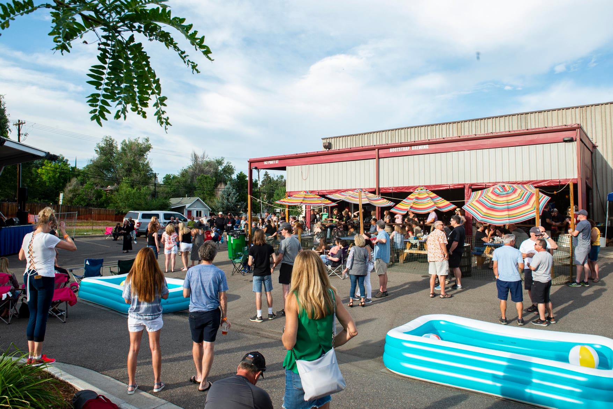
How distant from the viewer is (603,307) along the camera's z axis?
26.8 ft

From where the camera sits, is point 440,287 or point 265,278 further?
point 440,287

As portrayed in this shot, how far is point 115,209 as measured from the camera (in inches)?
1861

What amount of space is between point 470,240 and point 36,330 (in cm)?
1223

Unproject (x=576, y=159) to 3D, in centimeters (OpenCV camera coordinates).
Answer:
(1026, -171, 1502)

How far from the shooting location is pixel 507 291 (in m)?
7.18

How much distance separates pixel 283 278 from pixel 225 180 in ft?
220

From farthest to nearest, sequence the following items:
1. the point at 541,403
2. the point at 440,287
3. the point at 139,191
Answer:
the point at 139,191 > the point at 440,287 > the point at 541,403

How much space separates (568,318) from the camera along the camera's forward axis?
298 inches

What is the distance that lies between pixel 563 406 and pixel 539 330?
5.02 feet

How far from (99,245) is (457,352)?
21.5 metres

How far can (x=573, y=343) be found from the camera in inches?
206

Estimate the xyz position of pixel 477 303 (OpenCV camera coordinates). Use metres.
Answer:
(3.78, 2.20, 8.75)

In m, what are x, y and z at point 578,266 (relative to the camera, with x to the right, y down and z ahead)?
(6.93, 1.58, 10.05)

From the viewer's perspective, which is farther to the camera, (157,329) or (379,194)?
(379,194)

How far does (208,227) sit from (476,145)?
47.2 ft

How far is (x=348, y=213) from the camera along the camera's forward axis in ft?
67.7

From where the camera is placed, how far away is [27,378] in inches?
142

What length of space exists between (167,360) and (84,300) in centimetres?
496

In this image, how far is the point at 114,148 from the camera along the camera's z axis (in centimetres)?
6556

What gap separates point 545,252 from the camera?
7.14 metres

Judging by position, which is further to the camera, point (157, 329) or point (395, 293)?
point (395, 293)

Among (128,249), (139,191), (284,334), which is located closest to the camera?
(284,334)
